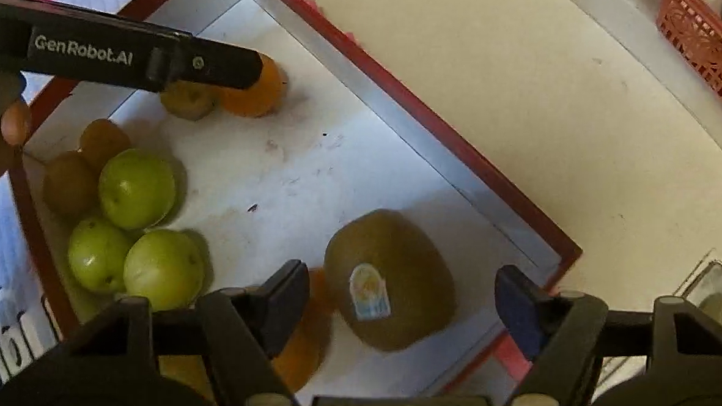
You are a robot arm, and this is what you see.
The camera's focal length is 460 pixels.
* **Euclidean distance the kiwi seen at x=390, y=276 to the red-rimmed box seen at x=401, y=90:** 0.09 meters
* **the kiwi real width:** 0.05 meters
* **the kiwi camera distance:** 0.19 meters
